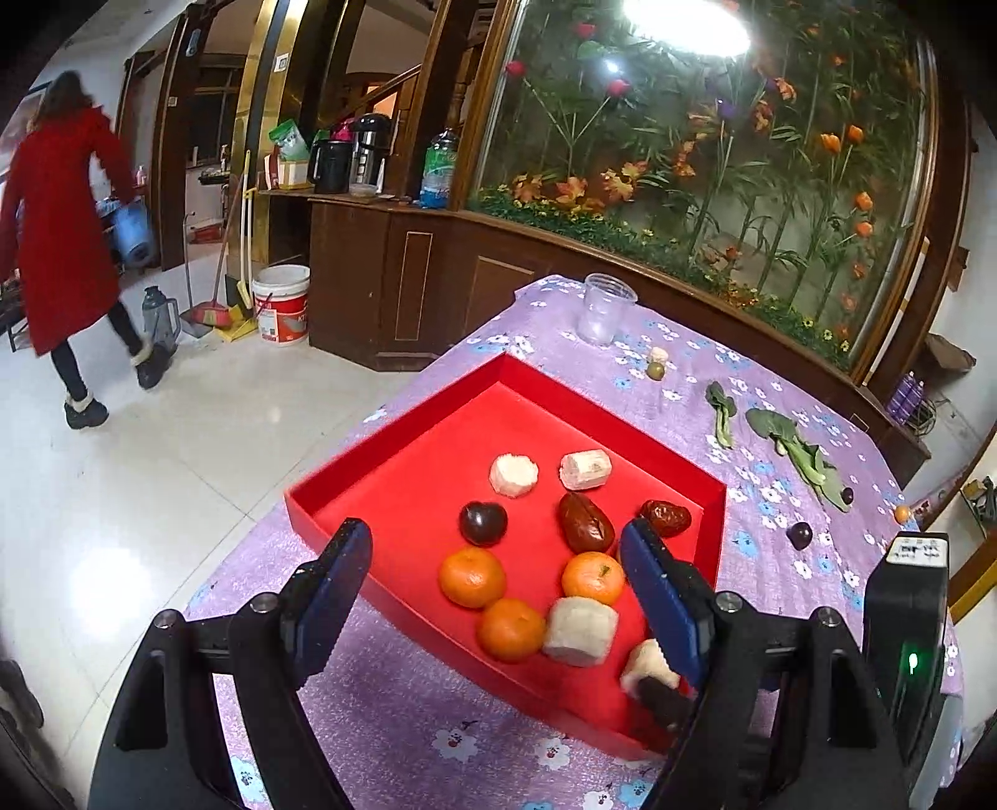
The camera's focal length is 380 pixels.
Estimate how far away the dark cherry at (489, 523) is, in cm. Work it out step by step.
Actual size ≈ 2.9 cm
Endpoints: (458, 522), (507, 525)
Size in the image = √((507 − 458)² + (525 − 522)²) = 49 px
Depth = focal length × actual size ÷ size in the image = 380 × 2.9 ÷ 49 = 22.5 cm
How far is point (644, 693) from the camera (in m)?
0.148
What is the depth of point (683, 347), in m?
0.615
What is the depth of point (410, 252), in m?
1.378
